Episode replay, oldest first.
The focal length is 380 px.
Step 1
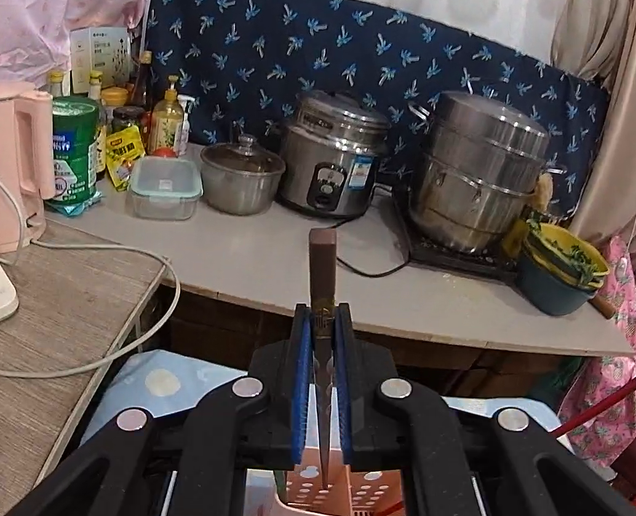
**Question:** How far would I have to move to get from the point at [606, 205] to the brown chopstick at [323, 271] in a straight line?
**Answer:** 123.6 centimeters

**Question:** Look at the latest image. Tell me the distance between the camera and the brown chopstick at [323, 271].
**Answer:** 10.6 centimeters

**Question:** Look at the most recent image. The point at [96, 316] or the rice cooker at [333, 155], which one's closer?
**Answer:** The point at [96, 316]

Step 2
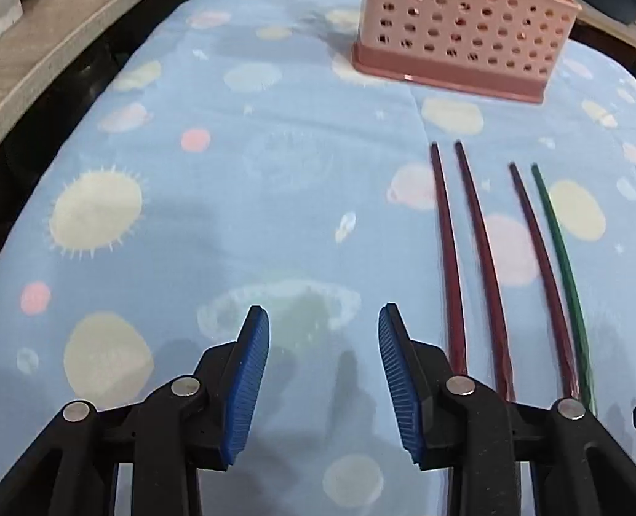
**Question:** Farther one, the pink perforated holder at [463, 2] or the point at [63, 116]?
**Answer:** The point at [63, 116]

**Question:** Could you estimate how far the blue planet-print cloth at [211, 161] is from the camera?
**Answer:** 21.6 centimeters

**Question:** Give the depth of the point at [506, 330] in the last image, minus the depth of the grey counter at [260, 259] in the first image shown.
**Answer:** -50.4 centimeters

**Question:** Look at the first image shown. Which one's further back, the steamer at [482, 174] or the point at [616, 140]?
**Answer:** The point at [616, 140]

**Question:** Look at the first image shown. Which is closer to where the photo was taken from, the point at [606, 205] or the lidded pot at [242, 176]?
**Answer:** The lidded pot at [242, 176]

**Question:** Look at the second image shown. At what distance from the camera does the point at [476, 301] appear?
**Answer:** 17.9 centimeters

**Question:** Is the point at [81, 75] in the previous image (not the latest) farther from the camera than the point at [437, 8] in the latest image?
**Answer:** Yes

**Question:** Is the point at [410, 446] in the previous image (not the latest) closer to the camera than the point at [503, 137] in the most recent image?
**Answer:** Yes

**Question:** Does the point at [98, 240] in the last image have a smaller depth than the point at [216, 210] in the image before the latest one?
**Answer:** Yes

